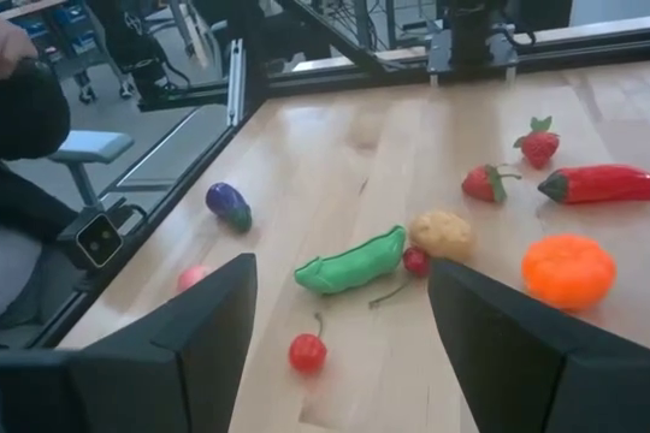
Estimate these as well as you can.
Q: Would the lens need a shorter focus distance for the red fruit located at 538,144 than for the orange located at 567,265?
A. yes
B. no
A: B. no
Q: In a re-render with exponential distance fog, which would show weaker contrast, the red fruit located at 538,144 or the orange located at 567,265?
A. the orange
B. the red fruit
A: B. the red fruit
